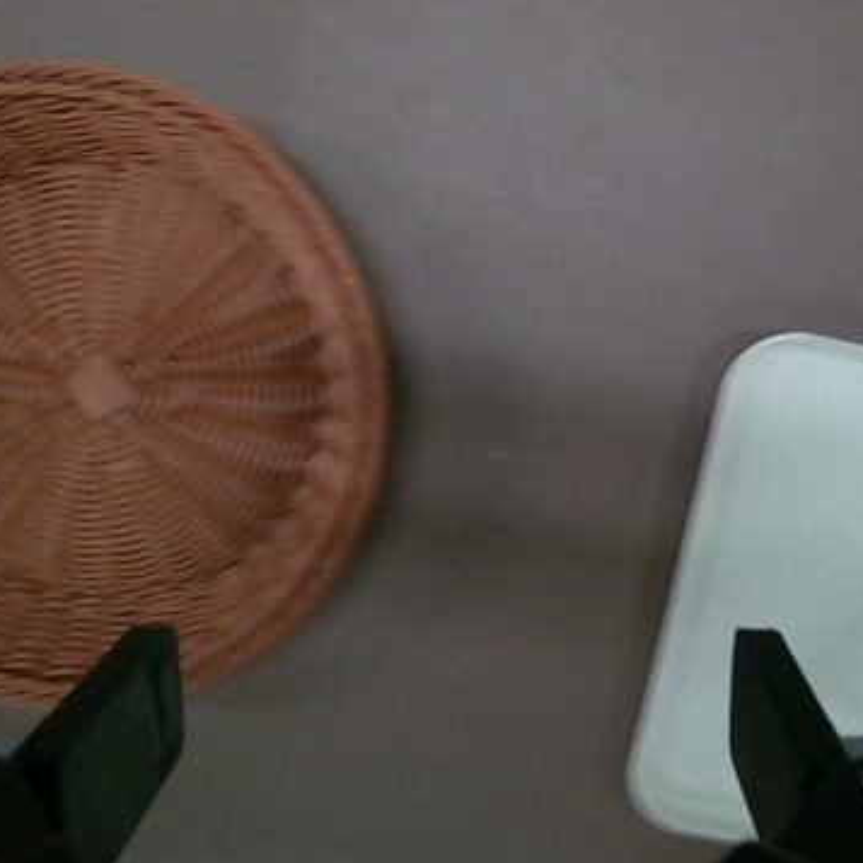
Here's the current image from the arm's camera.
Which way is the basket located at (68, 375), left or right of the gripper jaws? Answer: Left.
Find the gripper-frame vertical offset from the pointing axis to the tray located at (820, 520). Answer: 8.8 cm down.
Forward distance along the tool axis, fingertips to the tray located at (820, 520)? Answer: 29.2 cm.
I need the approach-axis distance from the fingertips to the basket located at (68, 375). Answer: 29.3 cm.
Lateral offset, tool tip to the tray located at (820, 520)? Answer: 15.7 cm right.
